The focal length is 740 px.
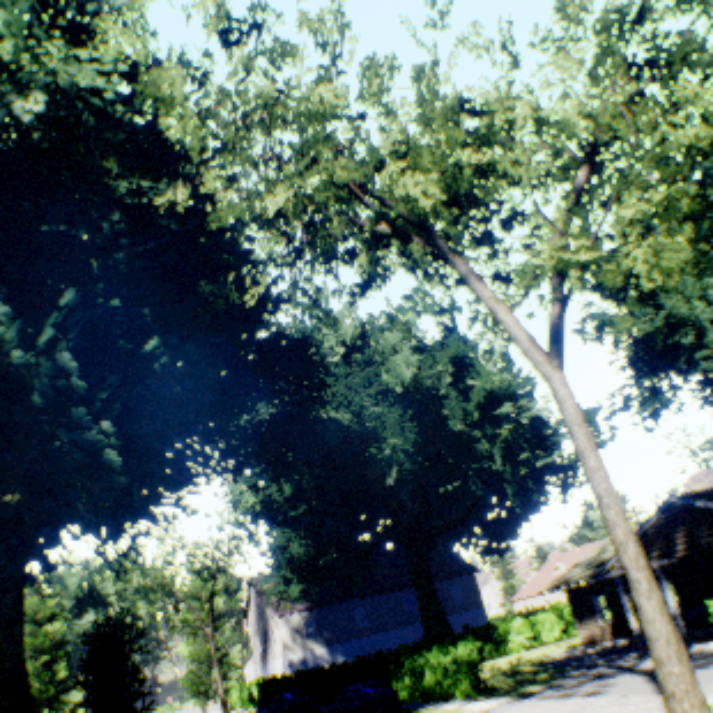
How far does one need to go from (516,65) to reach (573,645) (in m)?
36.7

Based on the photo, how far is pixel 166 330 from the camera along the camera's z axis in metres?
29.8

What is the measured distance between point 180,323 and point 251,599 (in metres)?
44.6

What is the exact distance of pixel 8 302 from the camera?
2229 cm

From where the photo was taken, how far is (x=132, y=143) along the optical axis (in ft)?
101

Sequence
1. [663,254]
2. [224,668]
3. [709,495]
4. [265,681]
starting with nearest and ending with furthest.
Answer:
[663,254] < [709,495] < [265,681] < [224,668]

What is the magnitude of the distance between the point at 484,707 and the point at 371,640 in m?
39.0

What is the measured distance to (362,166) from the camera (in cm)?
1773

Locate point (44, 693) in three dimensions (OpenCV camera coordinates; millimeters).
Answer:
(-26557, 28689, 58373)

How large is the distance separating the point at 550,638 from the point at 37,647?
42167 mm

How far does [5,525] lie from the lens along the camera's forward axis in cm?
2183

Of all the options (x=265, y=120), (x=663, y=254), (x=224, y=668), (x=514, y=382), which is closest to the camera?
(x=663, y=254)

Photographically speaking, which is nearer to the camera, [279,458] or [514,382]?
[279,458]

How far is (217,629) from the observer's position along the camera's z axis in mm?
76406

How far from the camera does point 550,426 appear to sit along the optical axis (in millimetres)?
52234

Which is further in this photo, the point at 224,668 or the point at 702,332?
the point at 224,668

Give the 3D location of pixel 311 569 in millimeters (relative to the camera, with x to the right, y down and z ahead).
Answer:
(-3522, 16106, 53943)

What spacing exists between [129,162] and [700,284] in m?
29.7

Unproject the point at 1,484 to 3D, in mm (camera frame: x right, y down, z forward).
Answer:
(-10526, 3801, 20681)

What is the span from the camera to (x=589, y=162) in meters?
22.4

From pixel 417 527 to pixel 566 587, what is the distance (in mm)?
13719

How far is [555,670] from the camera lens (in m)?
34.2
